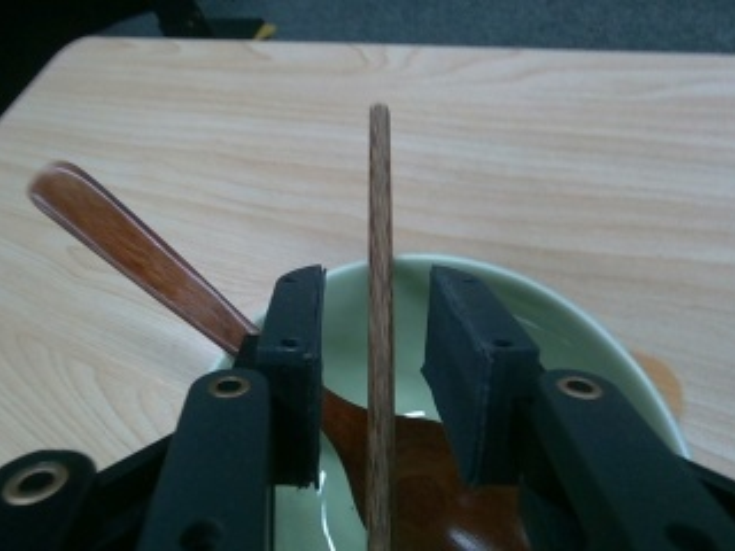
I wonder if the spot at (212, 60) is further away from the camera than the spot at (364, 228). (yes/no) Yes.
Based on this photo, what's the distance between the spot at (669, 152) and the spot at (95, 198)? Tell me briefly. The spot at (95, 198) lies at a distance from the spot at (669, 152) of about 8.9 inches.
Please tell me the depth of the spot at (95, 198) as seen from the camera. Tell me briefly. The camera sees the spot at (95, 198) at a depth of 5.3 inches.
